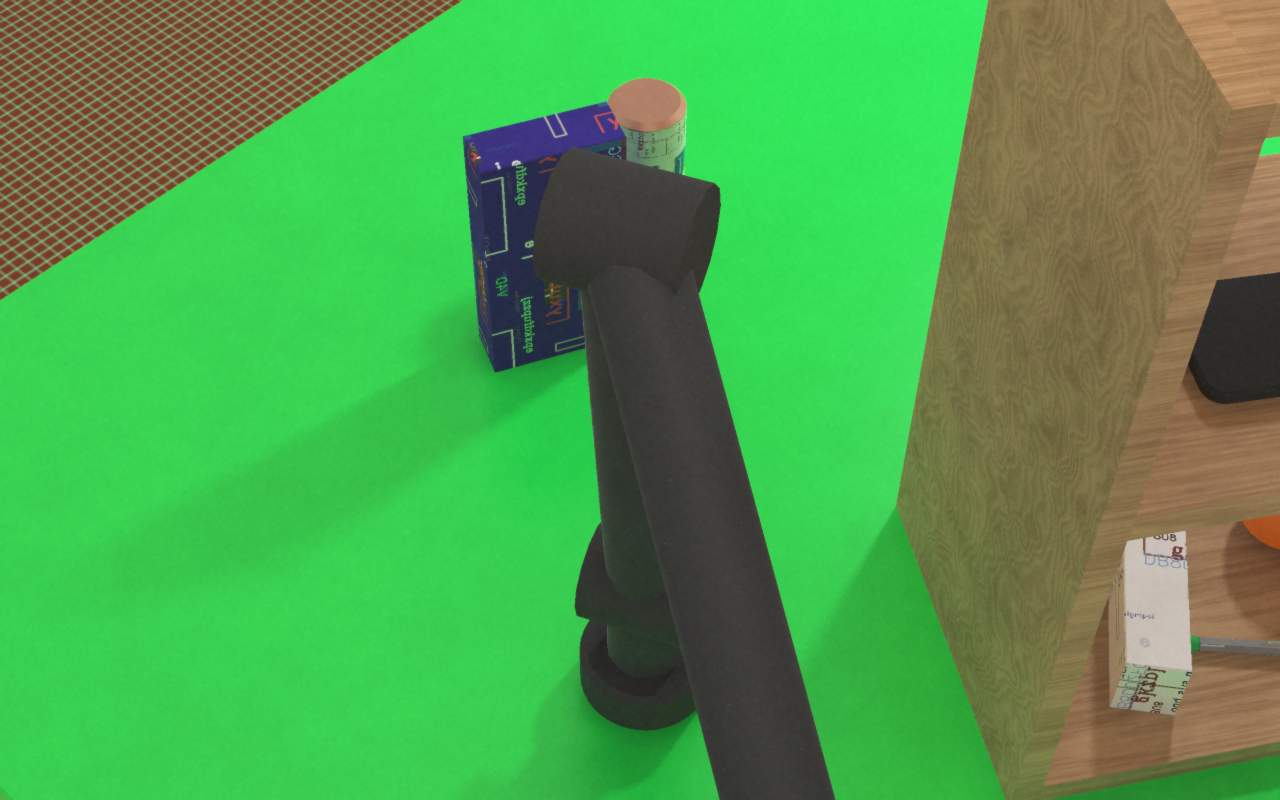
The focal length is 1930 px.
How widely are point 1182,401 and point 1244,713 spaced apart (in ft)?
0.882

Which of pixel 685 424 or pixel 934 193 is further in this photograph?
pixel 934 193

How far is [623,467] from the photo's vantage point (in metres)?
0.937

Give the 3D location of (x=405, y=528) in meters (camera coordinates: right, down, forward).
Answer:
(-0.149, 0.081, 1.222)

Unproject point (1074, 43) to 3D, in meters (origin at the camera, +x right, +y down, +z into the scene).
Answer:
(0.187, -0.154, 0.832)

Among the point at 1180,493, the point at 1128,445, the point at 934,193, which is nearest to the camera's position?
the point at 1128,445

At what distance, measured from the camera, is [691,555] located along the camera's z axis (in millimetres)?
771

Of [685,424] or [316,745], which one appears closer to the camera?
[685,424]

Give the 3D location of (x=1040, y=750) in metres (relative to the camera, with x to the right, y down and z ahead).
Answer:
(0.218, 0.191, 1.052)

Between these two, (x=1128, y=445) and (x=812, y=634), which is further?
(x=812, y=634)

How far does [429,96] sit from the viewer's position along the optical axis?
58.58 inches

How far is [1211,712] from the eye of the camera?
1.120 metres

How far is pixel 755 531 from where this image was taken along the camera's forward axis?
78.0 cm

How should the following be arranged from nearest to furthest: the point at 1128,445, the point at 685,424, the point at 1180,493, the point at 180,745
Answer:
1. the point at 685,424
2. the point at 1128,445
3. the point at 1180,493
4. the point at 180,745

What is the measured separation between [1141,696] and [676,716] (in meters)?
0.268

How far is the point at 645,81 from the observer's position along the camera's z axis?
129.8cm

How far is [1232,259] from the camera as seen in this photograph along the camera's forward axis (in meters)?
1.004

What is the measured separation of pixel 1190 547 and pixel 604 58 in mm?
609

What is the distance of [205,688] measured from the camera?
1145 millimetres

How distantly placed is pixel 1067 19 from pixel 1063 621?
11.92 inches

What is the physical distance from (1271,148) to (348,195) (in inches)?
27.31

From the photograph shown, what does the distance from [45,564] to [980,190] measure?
0.623 m

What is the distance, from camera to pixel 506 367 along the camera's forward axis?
1306 millimetres
